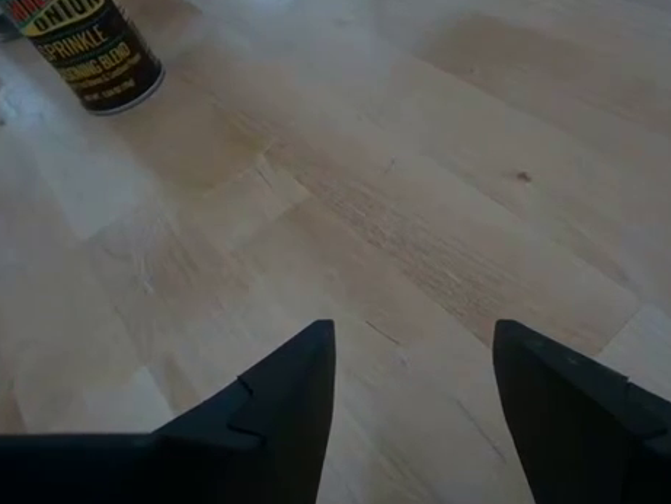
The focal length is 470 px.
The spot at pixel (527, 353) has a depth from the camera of 0.083 m.
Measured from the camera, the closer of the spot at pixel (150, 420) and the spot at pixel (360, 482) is the spot at pixel (360, 482).
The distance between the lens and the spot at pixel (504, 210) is 0.167 m.
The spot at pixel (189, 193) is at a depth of 0.212 m.
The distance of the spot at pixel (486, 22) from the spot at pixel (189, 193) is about 0.166 m.
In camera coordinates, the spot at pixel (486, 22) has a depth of 0.230 m.
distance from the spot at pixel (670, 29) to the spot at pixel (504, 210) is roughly 0.124 m
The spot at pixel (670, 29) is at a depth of 0.197 m.
